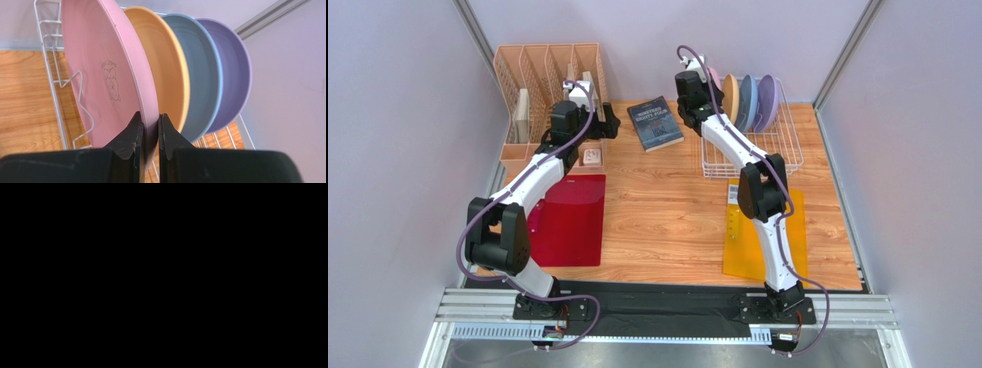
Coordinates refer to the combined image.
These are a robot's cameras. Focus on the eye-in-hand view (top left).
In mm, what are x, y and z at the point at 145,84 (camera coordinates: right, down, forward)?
(-11, -4, 112)

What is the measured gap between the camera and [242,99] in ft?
0.912

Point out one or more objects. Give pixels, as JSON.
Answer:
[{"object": "white wire dish rack", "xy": [50, 73]}]

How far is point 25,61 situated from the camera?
27.6cm

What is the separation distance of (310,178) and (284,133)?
0.360 feet

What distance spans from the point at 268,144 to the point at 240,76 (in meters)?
0.320

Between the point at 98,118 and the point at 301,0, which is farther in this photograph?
the point at 301,0

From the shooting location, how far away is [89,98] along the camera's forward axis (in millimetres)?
230

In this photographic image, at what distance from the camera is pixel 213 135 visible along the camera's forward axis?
463 mm

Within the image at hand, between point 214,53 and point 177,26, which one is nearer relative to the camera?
point 214,53

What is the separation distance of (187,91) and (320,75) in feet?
1.288

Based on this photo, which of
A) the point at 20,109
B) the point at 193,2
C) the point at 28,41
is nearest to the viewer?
the point at 20,109

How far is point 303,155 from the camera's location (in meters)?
0.453

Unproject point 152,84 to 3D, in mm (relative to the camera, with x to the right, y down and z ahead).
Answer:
(-6, -4, 116)

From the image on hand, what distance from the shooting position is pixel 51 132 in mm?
266

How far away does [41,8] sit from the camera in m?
0.237

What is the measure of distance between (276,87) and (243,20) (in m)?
0.187

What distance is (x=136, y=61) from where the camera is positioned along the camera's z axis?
11.0 cm
